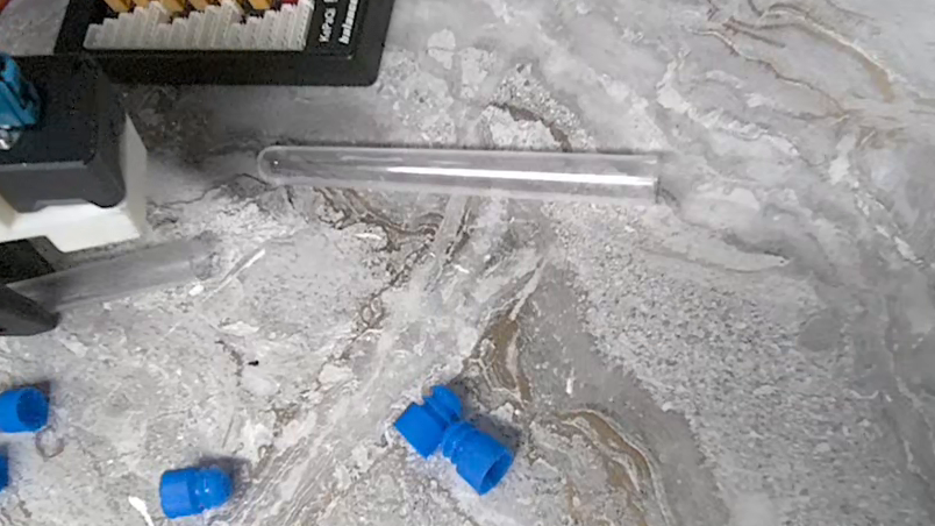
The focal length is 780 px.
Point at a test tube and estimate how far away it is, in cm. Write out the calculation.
Position in the image: (357, 166)
Edge pixels: (258, 163), (657, 178)
Apparent span = √((657 - 258)² + (178 - 163)²) = 399 px
Actual span ≈ 14.9 cm
Distance from the camera = focal length × actual span / apparent span = 780 × 14.9 / 399 = 29.1 cm
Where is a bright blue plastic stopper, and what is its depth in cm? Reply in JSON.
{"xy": [16, 413], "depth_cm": 29.4}
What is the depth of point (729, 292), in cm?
24.9
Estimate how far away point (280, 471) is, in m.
0.27
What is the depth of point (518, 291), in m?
0.27
